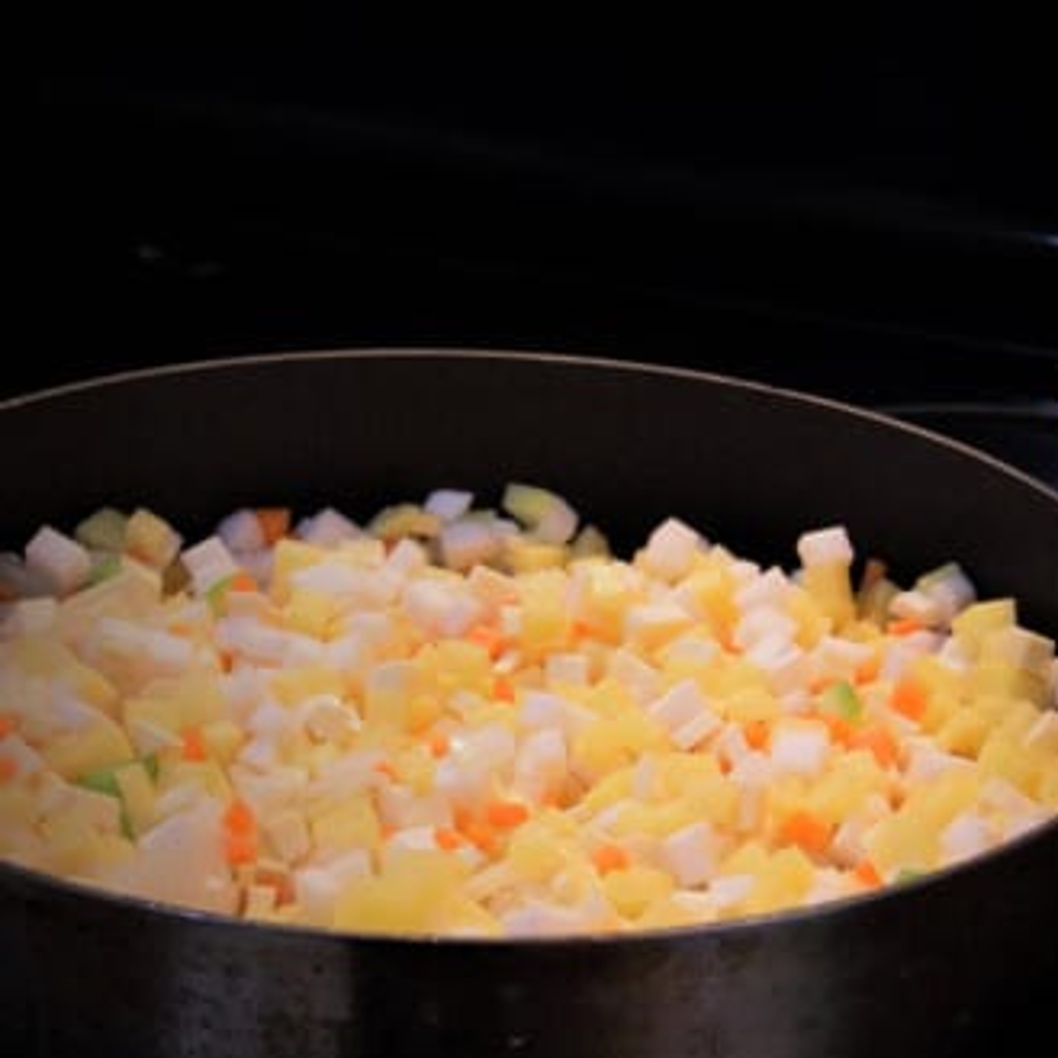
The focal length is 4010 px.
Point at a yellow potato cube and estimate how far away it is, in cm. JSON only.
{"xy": [88, 747], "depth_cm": 73.4}
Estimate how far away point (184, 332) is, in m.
0.977
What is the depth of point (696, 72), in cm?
94.8
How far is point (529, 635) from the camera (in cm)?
80.6
